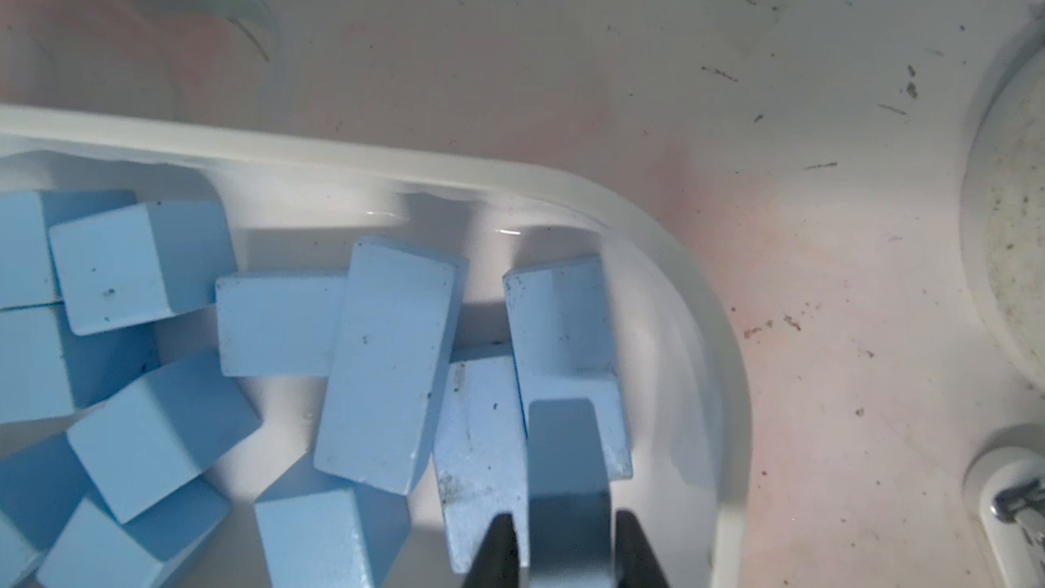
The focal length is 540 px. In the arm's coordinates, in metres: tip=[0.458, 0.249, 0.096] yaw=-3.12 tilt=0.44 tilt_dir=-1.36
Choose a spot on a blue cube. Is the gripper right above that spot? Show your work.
Blue cube: pixel (332, 524)
Spot straight below the gripper: (555, 534)
Gap right in the picture ≈ -0.067 m
Gap up in the picture ≈ -0.029 m
Picture right, in the arm's axes = (cos(yaw), sin(yaw)) = (cos(-3.12), sin(-3.12)) = (-1.000, -0.022)
Picture up, in the arm's axes = (-sin(yaw), cos(yaw)) = (0.022, -1.000)
Move = gap right * picture right + gap up * picture up = -0.067 * (-1.000, -0.022) + (-0.029) * (0.022, -1.000) = (0.066, 0.030) m
Goal = tip + move = (0.458, 0.249) + (0.066, 0.030) = (0.524, 0.279) m
Distance to move = sqrt(0.066^2 + 0.030^2) = 0.072 m
Lined up (within 0.02 m)? 0.072 >= 0.02, so no
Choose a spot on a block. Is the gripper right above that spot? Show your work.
Block: pixel (402, 300)
Spot straight below the gripper: (555, 534)
Gap right in the picture ≈ -0.045 m
Gap up in the picture ≈ 0.030 m
Picture right, in the arm's axes = (cos(yaw), sin(yaw)) = (cos(-3.12), sin(-3.12)) = (-1.000, -0.022)
Picture up, in the arm's axes = (-sin(yaw), cos(yaw)) = (0.022, -1.000)
Move = gap right * picture right + gap up * picture up = -0.045 * (-1.000, -0.022) + 0.030 * (0.022, -1.000) = (0.046, -0.029) m
Goal = tip + move = (0.458, 0.249) + (0.046, -0.029) = (0.504, 0.220) m
Distance to move = sqrt(0.046^2 + (-0.029)^2) = 0.054 m
Lined up (within 0.02 m)? 0.054 >= 0.02, so no
